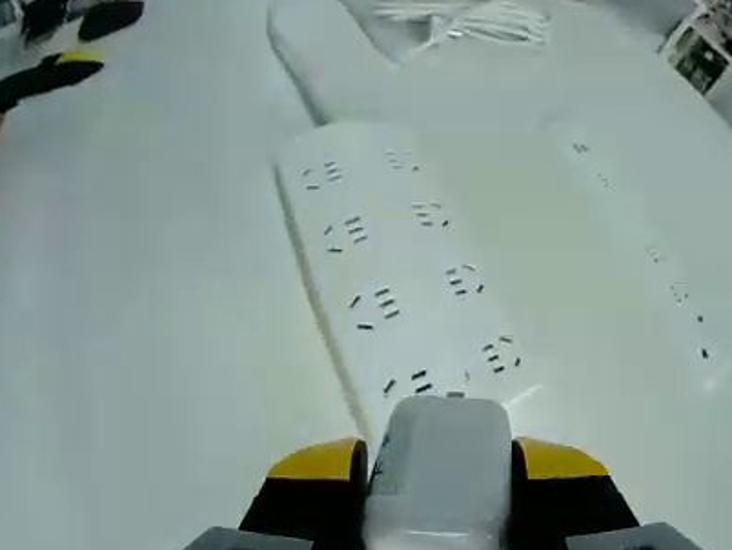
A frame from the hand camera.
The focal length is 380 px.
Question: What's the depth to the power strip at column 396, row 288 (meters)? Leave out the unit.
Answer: 0.188

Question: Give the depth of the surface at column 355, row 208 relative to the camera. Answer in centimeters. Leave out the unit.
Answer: 20.9

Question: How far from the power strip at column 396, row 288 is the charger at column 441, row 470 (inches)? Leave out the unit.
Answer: 4.4

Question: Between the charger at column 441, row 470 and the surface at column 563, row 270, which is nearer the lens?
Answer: charger at column 441, row 470

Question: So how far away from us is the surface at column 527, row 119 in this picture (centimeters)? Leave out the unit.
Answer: 32.3

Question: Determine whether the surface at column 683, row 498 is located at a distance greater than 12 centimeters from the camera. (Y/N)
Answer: Y

